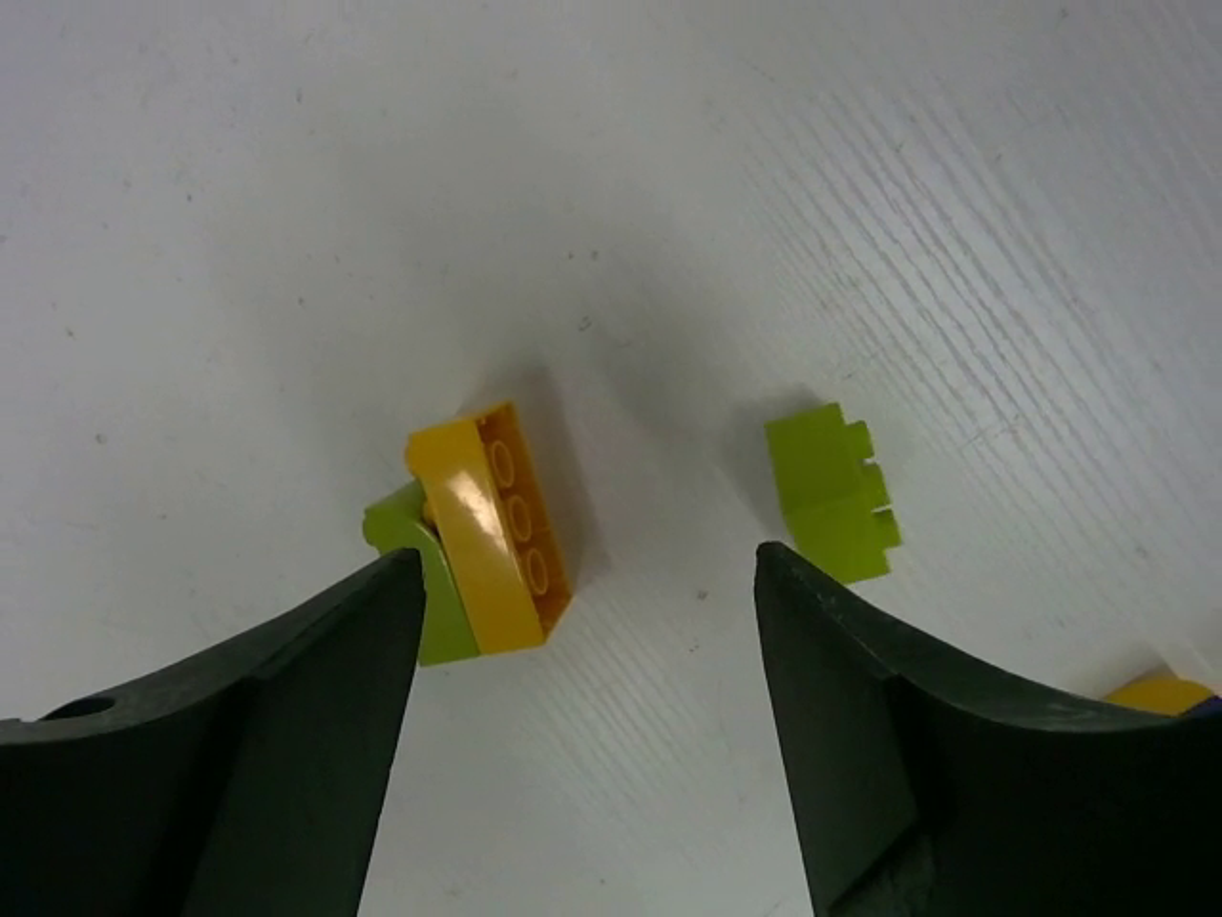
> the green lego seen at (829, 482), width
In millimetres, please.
26 millimeters.
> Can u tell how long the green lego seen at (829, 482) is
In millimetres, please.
46 millimeters.
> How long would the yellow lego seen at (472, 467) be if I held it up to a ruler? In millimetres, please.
63 millimeters.
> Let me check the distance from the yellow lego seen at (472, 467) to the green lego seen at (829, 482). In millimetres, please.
90 millimeters.
